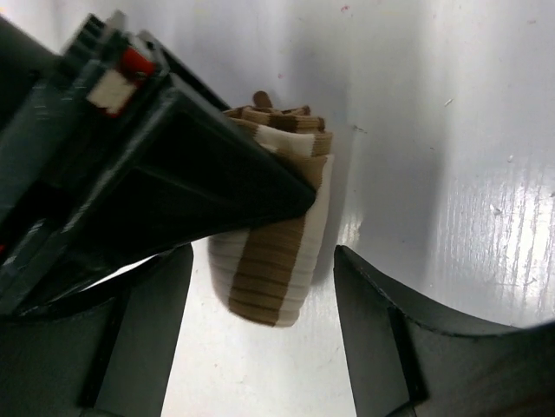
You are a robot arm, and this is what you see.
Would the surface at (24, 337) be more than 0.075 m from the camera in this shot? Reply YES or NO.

NO

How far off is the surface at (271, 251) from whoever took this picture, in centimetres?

14.3 cm

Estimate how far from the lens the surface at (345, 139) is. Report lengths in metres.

0.166 m

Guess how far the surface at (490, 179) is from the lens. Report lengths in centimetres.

14.2 cm

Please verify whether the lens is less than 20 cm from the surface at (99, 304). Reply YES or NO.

YES

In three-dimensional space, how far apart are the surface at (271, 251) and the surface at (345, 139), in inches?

2.6 in

